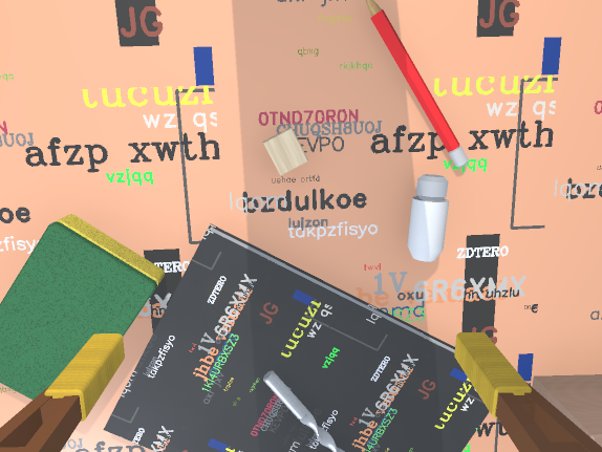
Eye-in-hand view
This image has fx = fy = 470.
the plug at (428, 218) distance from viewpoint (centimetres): 27.4
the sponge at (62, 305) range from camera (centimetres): 26.8
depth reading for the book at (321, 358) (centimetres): 29.7
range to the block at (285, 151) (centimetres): 27.1
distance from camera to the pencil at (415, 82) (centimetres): 26.8
